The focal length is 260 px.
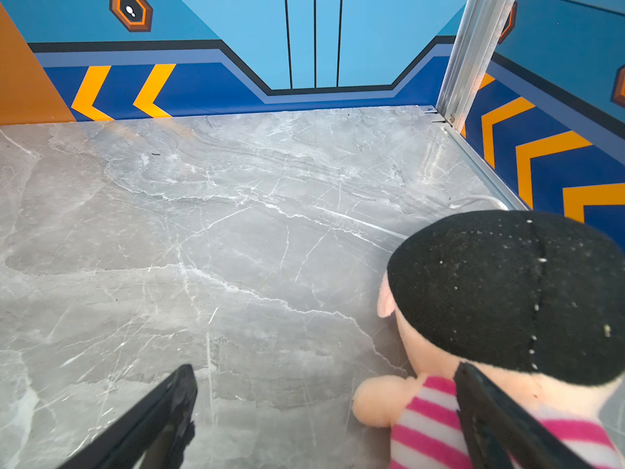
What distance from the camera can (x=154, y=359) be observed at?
0.577 feet

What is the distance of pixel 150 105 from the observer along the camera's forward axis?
0.40 metres

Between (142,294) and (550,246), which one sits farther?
(142,294)

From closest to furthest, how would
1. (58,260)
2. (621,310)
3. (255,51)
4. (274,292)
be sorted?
(621,310), (274,292), (58,260), (255,51)

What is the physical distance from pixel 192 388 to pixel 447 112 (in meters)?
0.49

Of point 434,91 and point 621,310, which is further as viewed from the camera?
point 434,91

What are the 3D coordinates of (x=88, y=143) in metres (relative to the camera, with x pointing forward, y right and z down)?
(0.337, -0.275, -0.105)

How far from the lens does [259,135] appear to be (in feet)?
1.14

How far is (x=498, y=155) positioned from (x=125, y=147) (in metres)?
0.50

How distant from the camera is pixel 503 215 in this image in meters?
0.13

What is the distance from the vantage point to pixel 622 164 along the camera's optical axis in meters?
0.23

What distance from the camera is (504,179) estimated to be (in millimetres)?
359

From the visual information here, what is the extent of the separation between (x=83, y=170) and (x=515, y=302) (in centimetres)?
40.0

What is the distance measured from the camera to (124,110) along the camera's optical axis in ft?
1.32

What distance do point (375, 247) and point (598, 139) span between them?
248mm

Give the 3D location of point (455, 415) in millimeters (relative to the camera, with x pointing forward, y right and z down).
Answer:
(101, 56, 66)

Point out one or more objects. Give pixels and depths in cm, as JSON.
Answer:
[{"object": "plush doll", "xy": [515, 292], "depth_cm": 10.6}]

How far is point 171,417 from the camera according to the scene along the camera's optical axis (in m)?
0.08
